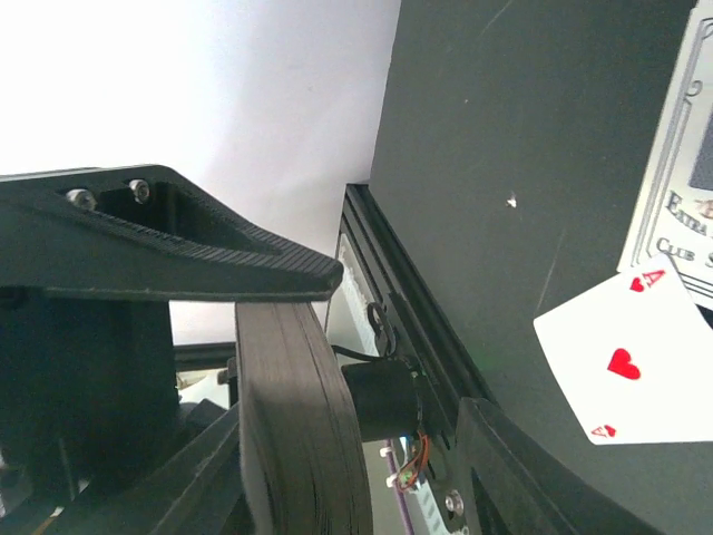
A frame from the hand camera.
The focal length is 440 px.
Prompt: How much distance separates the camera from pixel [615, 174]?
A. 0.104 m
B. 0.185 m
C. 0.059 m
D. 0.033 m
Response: B

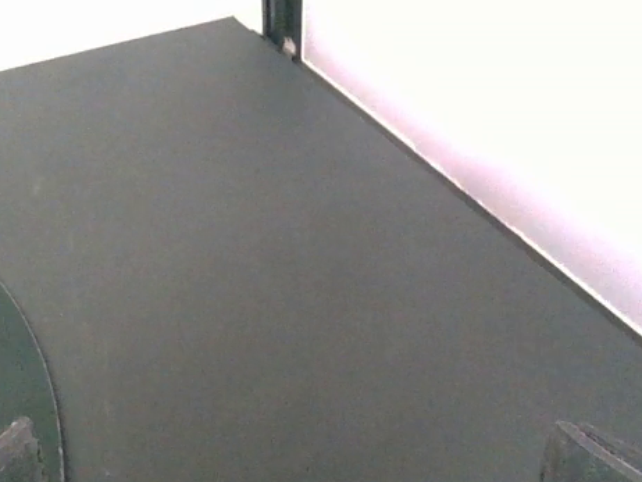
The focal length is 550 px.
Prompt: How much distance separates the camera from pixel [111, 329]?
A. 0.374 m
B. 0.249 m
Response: B

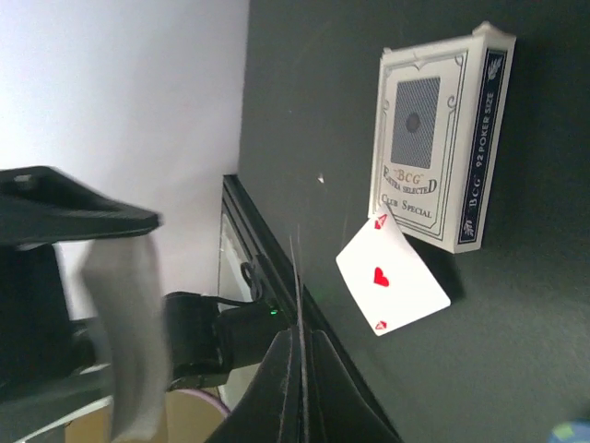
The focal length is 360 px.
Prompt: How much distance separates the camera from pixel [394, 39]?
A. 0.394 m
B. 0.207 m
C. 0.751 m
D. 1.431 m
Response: B

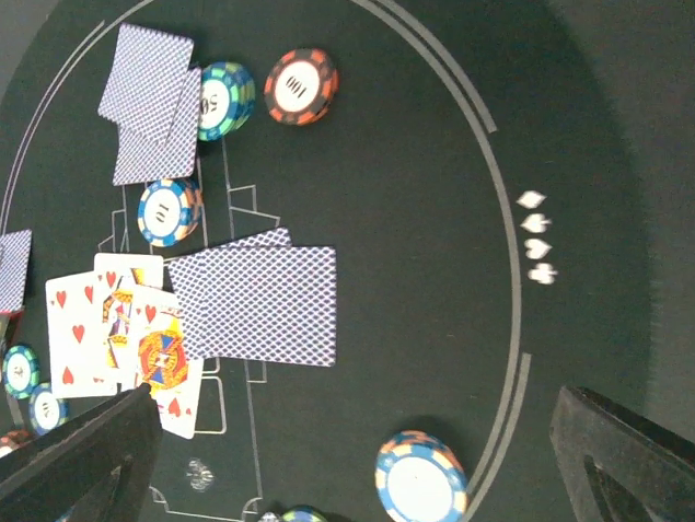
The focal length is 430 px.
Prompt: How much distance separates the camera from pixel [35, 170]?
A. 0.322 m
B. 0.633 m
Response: A

